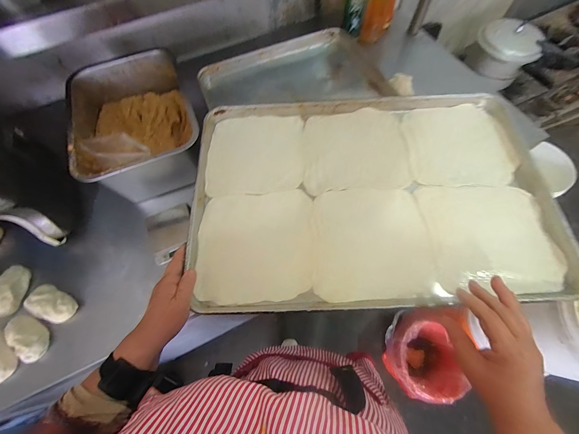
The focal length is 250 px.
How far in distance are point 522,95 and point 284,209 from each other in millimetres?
1605

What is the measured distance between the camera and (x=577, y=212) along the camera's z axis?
4.218 ft

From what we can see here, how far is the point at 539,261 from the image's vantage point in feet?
1.29

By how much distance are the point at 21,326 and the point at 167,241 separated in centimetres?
29.1

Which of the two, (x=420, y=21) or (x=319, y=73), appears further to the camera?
(x=420, y=21)

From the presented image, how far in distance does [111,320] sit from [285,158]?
535 mm

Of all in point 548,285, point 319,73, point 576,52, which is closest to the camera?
point 548,285

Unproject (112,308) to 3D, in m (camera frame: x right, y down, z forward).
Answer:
(-0.399, 0.207, 0.564)

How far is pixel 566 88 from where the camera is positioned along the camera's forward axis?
138.7 centimetres

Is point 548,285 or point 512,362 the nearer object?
point 512,362

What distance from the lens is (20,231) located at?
62.2 centimetres

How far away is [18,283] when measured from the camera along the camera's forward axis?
0.52m

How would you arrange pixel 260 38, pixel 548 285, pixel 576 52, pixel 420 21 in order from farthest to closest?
pixel 576 52 > pixel 260 38 > pixel 420 21 > pixel 548 285

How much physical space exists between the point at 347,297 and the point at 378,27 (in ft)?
2.92

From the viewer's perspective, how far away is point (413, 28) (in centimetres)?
84.8

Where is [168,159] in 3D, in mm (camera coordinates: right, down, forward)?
(-247, -117, 511)

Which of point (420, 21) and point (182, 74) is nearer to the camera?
point (182, 74)

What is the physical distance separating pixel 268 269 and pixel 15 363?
52.2 centimetres

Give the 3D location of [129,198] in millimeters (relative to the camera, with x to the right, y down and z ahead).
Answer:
(-377, -44, 588)

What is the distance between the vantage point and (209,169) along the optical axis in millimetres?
472

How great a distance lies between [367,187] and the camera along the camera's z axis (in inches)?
17.86

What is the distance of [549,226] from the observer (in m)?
0.41

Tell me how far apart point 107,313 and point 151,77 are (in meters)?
0.61
